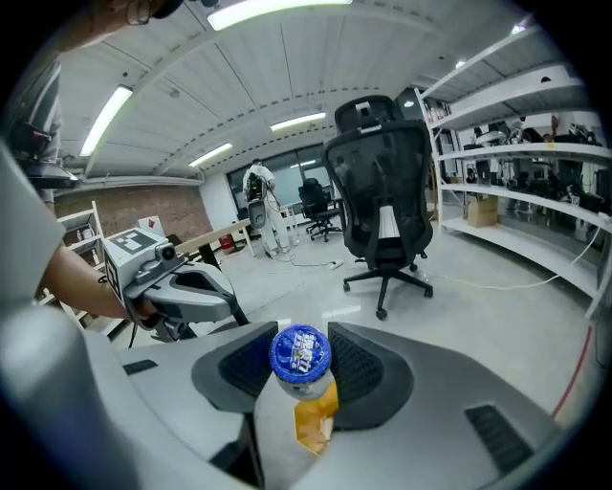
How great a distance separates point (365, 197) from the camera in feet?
2.391

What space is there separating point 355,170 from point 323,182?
470.0cm

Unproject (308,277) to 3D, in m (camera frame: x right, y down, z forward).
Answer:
(0.087, 0.301, 1.601)

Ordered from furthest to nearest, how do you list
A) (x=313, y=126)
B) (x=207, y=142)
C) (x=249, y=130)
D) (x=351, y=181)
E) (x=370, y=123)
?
(x=313, y=126), (x=249, y=130), (x=207, y=142), (x=351, y=181), (x=370, y=123)

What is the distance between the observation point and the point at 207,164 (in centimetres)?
397.0

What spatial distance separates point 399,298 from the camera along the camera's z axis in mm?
922

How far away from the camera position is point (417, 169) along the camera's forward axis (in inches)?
21.04

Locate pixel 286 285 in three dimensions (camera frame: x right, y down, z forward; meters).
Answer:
(-0.153, 0.387, 1.548)

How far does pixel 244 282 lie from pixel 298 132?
15.638 feet

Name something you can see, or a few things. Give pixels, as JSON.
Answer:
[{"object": "bin", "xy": [312, 422]}, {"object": "cap", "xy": [299, 351]}]

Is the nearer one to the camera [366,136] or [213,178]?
[366,136]

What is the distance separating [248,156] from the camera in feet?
14.258

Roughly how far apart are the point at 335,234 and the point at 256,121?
9.884 feet

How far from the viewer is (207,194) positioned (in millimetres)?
4722

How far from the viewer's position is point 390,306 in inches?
34.69

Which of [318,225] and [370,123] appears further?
[318,225]

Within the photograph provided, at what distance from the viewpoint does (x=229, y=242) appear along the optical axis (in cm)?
483.4

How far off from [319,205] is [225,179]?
395.8 cm
